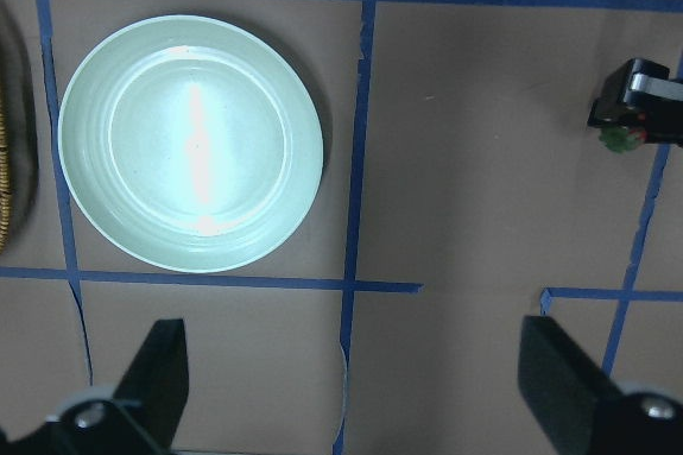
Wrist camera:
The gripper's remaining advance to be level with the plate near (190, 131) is 11.0 in.
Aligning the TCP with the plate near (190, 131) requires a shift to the left.
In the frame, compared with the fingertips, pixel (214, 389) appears lower.
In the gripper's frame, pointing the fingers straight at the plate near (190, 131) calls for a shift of 4.4 in left and 1.2 in up.
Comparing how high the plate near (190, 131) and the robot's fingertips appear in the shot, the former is higher.
